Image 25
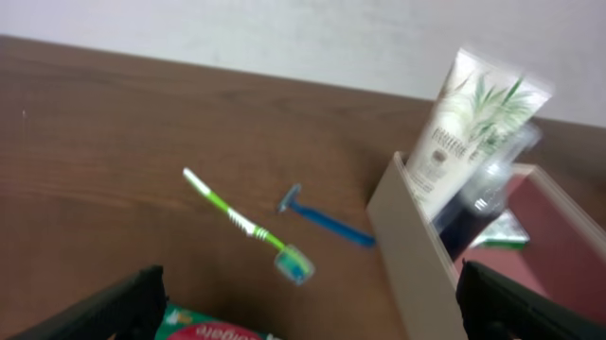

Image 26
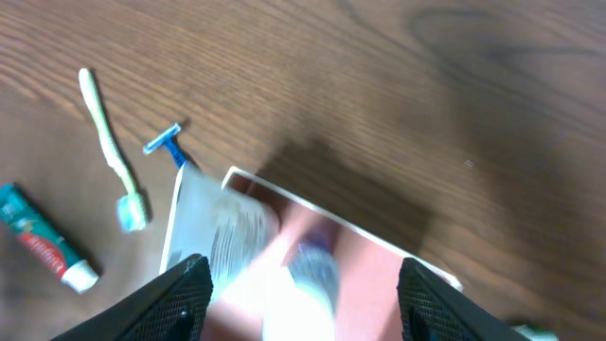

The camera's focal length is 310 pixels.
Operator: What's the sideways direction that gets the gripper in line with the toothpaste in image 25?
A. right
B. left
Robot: A. right
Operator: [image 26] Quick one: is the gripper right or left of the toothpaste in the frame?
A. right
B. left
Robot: A. right
